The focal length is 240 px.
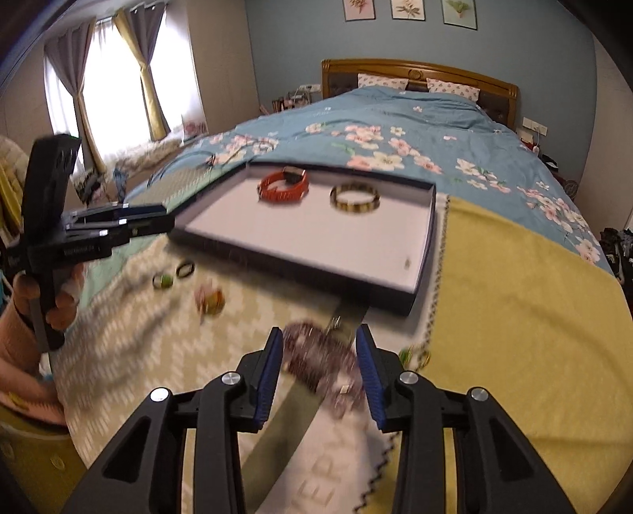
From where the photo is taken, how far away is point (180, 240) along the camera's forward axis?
256 mm

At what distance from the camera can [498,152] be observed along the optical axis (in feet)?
2.48

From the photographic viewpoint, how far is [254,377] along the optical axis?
0.267 ft

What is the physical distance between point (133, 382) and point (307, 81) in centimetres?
279.0

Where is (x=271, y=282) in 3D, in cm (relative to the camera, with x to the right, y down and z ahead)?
(-4.1, 0.7, 21.0)

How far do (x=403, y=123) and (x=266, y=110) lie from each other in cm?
228.5

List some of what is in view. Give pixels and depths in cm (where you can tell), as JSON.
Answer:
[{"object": "tortoiseshell bangle", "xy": [354, 197]}, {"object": "small green ring", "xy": [413, 356]}, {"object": "blurred purplish beaded bracelet", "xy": [320, 359]}, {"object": "orange watch", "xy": [284, 186]}, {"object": "shallow white-lined tray", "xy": [301, 237], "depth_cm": 25.0}]

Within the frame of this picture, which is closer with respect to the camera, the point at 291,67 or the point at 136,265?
the point at 136,265

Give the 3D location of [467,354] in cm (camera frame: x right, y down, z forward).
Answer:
(10.8, 5.8, 14.5)

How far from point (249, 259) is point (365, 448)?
173mm

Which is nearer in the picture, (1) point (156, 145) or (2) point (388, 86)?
(2) point (388, 86)

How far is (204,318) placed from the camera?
188 mm

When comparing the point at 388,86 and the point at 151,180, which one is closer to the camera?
the point at 151,180

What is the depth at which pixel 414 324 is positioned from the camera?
0.17m

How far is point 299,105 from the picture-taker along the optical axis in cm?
208.7

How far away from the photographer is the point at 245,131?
1.07 metres

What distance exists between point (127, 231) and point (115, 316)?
113mm

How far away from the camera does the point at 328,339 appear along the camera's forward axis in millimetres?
168
